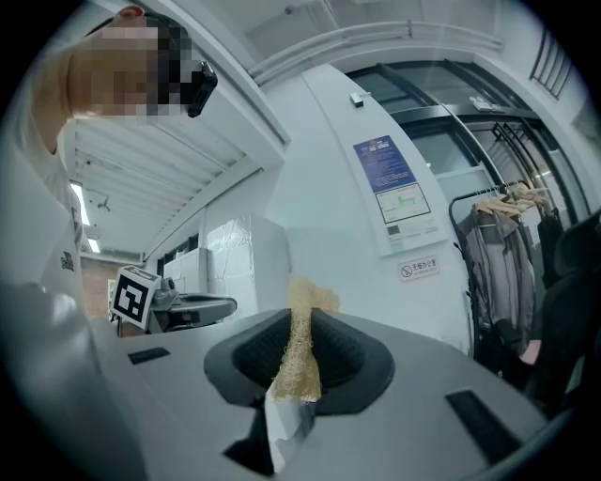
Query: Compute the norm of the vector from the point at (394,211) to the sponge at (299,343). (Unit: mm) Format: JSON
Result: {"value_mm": 869}
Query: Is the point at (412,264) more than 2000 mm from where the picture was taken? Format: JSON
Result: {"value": false}
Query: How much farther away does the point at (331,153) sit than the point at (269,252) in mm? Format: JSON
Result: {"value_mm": 218}
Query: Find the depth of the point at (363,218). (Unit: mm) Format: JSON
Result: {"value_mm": 843}
